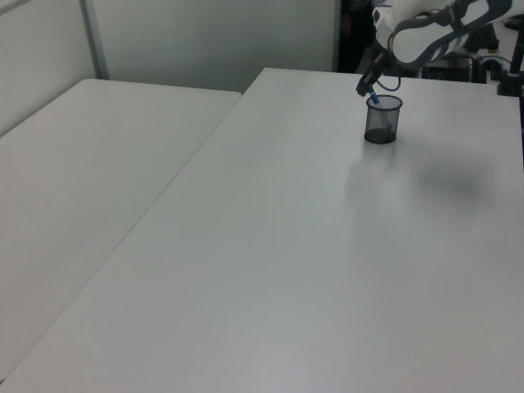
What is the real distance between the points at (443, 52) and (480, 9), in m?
0.15
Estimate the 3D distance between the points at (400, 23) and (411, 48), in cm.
13.1
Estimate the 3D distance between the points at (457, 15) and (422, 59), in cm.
11.1
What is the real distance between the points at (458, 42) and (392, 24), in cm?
14.8
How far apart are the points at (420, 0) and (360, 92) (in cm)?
30.6
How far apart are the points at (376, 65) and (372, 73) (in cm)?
2.4
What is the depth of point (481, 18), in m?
1.00
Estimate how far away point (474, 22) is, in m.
1.01
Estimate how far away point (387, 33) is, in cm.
124.2
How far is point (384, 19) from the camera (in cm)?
124.6
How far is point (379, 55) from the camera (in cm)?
129.6
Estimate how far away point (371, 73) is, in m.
1.34
